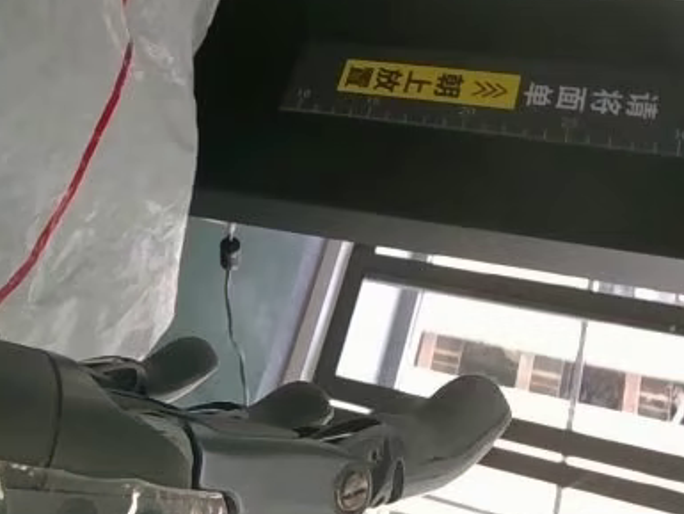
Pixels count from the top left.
The distance of the surface at (340, 111) from the surface at (622, 248) is about 0.15 m.
From the viewpoint of this photo, the surface at (379, 20) is 0.42 m away.
The distance between the lens and the surface at (622, 248) is 0.34 m.
Seen from the camera, the surface at (340, 111) lies at a depth of 0.40 m.
The camera sees the surface at (327, 20) at a depth of 0.43 m.
As the crow flies, the surface at (256, 50) to the surface at (482, 34) is 0.12 m.
